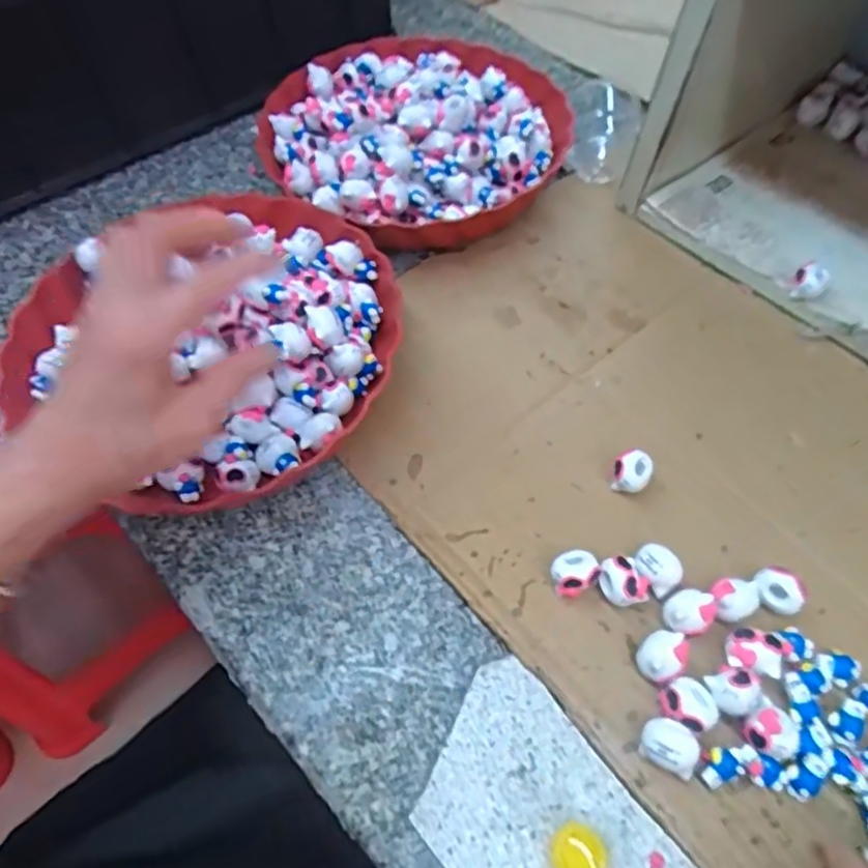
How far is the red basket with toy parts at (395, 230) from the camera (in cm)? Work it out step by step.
Endpoints: (255, 144), (571, 144)
True size: about 25.7 cm
Size in the image = 571 - 255 = 316 px
Focal length: about 660 px
Distance from the camera = focal length * true size / size in the image = 660 * 25.7 / 316 = 53.7 cm
